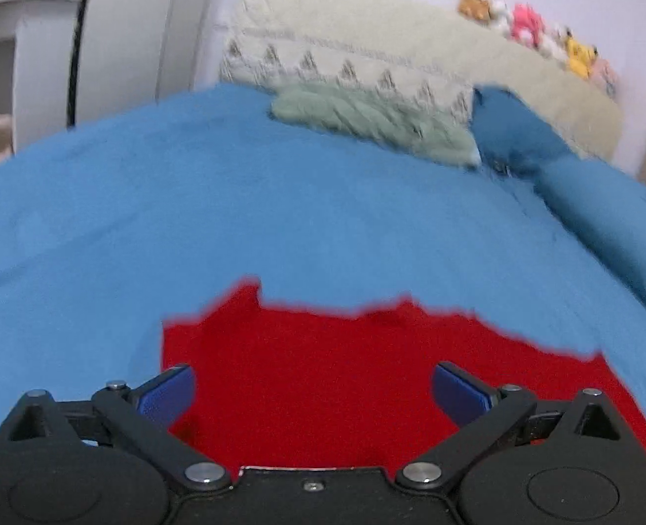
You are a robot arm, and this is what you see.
Input: Distance from the spot at (500, 265) to the small red garment seen at (332, 370) in inches? Roughly is fine. Answer in a sentence.
Output: The small red garment seen at (332, 370) and the spot at (500, 265) are 14 in apart.
Input: Give me the depth of the dark blue pillow seen at (515, 133). In inches, please. Roughly is fine. Answer in a sentence.
Output: The depth of the dark blue pillow seen at (515, 133) is 47 in.
Input: Which object has the greater depth, the blue bedsheet seen at (170, 217) or the green pillow seen at (377, 124)? Answer in a sentence.
Output: Between the blue bedsheet seen at (170, 217) and the green pillow seen at (377, 124), the one lying at greater depth is the green pillow.
Input: Tell which is farther away: the beige quilted headboard seen at (367, 40) or the small red garment seen at (332, 370). Answer in a sentence.
Output: Checking the beige quilted headboard seen at (367, 40) against the small red garment seen at (332, 370), the farther from the camera turns out to be the beige quilted headboard.
